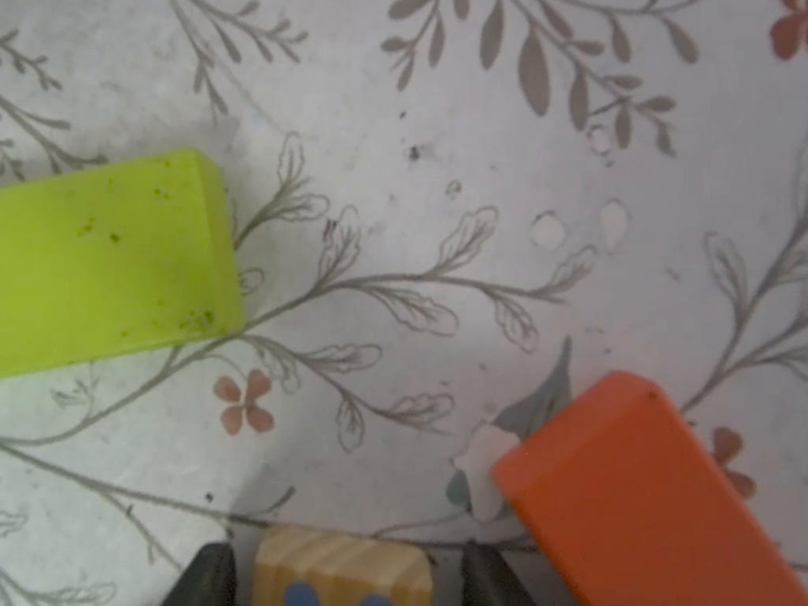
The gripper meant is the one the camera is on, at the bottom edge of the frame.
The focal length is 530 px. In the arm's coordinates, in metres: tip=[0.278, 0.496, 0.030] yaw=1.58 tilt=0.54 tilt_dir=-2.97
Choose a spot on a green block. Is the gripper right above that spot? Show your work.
Green block: pixel (47, 273)
Spot straight below the gripper: (342, 577)
Offset right in the picture ≈ -0.048 m
Offset up in the picture ≈ 0.050 m
Picture right, in the arm's axes = (cos(yaw), sin(yaw)) = (cos(1.58), sin(1.58)) = (-0.009, 1.000)
Picture up, in the arm's axes = (-sin(yaw), cos(yaw)) = (-1.000, -0.009)
Move = offset right * picture right + offset up * picture up = -0.048 * (-0.009, 1.000) + 0.050 * (-1.000, -0.009) = (-0.050, -0.048) m
New position = tip + move = (0.278, 0.496) + (-0.050, -0.048) = (0.228, 0.448) m
Length of the move = sqrt((-0.050)^2 + (-0.048)^2) = 0.069 m
Lined up (within 0.02 m)? 0.069 >= 0.02, so no
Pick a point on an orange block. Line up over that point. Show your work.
Orange block: pixel (684, 576)
Spot straight below the gripper: (342, 577)
Offset right in the picture ≈ 0.054 m
Offset up in the picture ≈ 0.007 m
Picture right, in the arm's axes = (cos(yaw), sin(yaw)) = (cos(1.58), sin(1.58)) = (-0.009, 1.000)
Picture up, in the arm's axes = (-sin(yaw), cos(yaw)) = (-1.000, -0.009)
Move = offset right * picture right + offset up * picture up = 0.054 * (-0.009, 1.000) + 0.007 * (-1.000, -0.009) = (-0.007, 0.054) m
New position = tip + move = (0.278, 0.496) + (-0.007, 0.054) = (0.271, 0.550) m
Length of the move = sqrt((-0.007)^2 + 0.054^2) = 0.054 m
Lined up already (within 0.02 m)? 0.054 >= 0.02, so no
